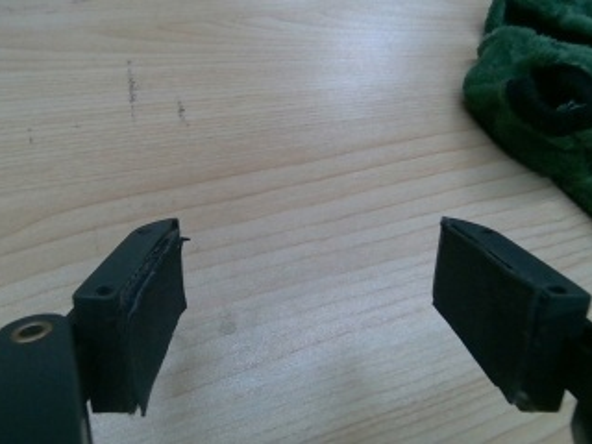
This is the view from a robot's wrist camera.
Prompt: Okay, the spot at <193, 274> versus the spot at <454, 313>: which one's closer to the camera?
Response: The spot at <454, 313>

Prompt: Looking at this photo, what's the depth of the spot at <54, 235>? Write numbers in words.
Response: One hundred forty-one millimetres

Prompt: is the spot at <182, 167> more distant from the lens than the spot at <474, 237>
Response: Yes

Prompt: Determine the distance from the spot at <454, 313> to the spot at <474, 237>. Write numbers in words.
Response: Nineteen millimetres

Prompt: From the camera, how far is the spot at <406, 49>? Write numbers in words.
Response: Two hundred twenty-nine millimetres

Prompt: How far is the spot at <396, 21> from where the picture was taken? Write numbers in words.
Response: Two hundred forty-two millimetres

